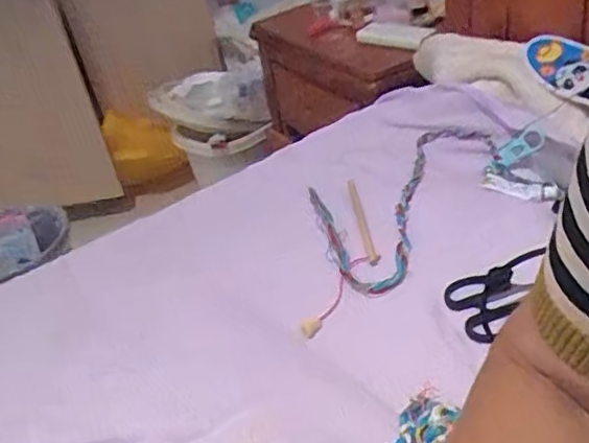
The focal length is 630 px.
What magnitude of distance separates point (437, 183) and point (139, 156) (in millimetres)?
1122

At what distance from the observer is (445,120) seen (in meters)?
0.82

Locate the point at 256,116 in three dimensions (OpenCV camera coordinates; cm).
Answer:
(-9.3, -25.5, 152.6)

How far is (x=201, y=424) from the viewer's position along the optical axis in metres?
0.52

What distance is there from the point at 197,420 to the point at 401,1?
41.36 inches

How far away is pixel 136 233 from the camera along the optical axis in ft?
2.47

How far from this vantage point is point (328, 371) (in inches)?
21.33

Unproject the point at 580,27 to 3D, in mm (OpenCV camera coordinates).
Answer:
(351, -238, 771)

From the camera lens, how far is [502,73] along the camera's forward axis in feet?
2.66

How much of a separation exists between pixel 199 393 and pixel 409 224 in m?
0.28

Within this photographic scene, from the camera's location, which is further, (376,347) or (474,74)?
(474,74)

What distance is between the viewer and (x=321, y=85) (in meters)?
1.37

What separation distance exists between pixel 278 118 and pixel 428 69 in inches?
26.28

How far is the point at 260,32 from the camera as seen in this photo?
56.16 inches

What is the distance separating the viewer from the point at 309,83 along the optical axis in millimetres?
1367

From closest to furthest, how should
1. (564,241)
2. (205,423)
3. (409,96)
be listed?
(564,241)
(205,423)
(409,96)

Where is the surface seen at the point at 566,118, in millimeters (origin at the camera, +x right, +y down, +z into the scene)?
(319, -121, 736)

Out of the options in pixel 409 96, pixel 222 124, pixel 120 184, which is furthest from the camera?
pixel 120 184

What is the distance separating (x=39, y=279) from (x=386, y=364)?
1.380 feet

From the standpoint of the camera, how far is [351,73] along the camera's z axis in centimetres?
135.8

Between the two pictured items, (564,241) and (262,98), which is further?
(262,98)

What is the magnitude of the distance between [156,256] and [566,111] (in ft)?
1.70

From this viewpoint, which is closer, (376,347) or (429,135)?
(376,347)
